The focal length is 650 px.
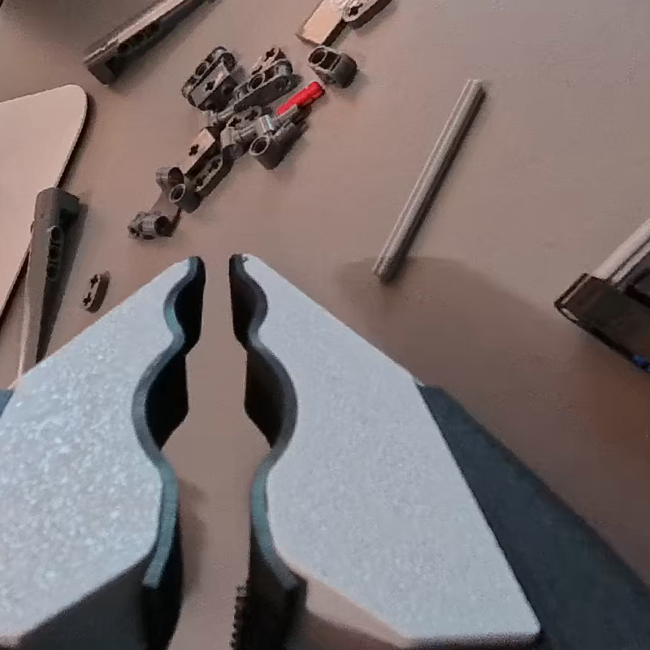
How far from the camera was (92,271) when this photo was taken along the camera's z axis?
245mm

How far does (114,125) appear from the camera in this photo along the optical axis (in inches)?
10.93

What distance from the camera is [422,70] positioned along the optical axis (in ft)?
0.629

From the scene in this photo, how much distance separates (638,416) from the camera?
13.0cm

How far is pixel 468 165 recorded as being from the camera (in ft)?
0.561

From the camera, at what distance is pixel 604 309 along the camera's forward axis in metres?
0.131

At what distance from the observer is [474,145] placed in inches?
6.79
